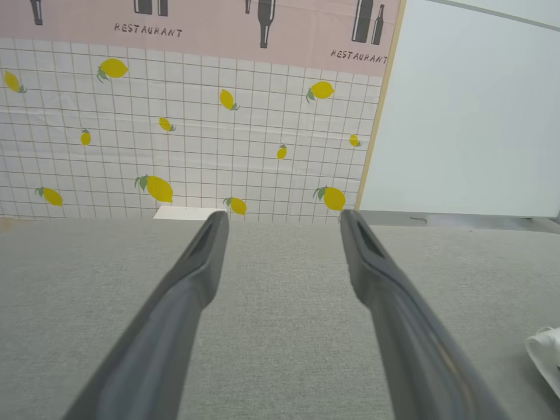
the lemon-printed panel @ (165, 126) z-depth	0.83 meters
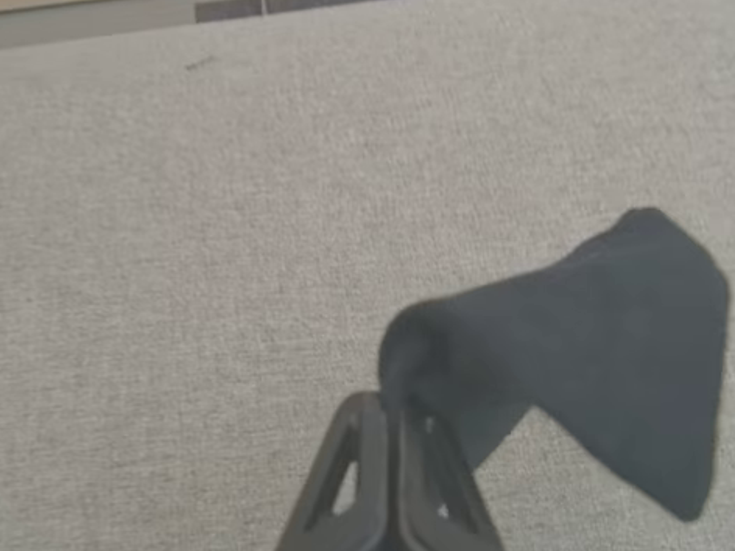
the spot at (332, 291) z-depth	0.25 meters
